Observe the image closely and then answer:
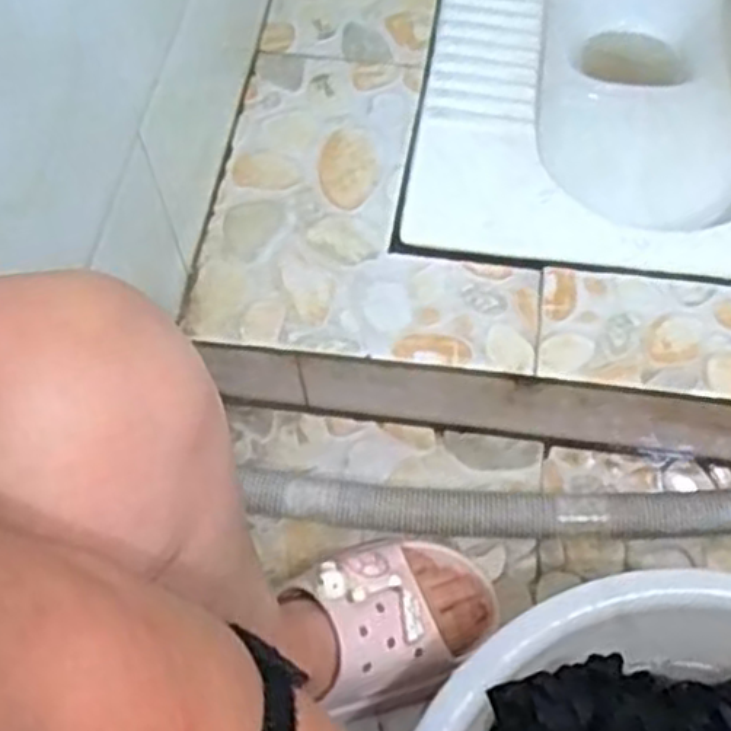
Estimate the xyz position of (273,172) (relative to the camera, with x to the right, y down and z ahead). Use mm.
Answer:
(-76, -160, 798)

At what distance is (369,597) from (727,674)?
23.2 centimetres

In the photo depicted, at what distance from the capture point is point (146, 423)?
1.114 ft

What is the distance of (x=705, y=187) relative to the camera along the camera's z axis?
0.868 metres

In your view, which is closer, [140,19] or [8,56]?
[8,56]

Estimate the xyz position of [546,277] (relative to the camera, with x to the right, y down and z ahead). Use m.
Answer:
(0.139, -0.068, 0.739)

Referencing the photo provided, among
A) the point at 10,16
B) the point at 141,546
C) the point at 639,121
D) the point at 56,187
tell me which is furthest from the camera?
the point at 639,121

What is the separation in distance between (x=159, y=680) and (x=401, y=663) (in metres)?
0.389

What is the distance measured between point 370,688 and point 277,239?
328 millimetres

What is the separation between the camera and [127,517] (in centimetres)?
34.4

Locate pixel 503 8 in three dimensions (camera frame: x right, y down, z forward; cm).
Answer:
(13.1, -33.9, 88.8)

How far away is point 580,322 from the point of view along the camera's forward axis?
719 millimetres

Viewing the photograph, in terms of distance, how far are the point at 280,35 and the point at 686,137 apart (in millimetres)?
401

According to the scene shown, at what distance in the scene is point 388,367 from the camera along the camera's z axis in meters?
0.730

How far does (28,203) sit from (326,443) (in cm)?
38.1

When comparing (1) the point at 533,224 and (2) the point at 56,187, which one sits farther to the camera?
(1) the point at 533,224

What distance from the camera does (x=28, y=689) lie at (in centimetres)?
26.6

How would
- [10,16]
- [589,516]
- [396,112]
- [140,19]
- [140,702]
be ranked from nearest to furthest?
[140,702]
[10,16]
[140,19]
[589,516]
[396,112]

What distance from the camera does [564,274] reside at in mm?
741

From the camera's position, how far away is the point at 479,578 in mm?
720

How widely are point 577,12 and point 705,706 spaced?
30.20 inches

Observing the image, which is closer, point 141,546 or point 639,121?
point 141,546

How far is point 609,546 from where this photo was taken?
2.431ft
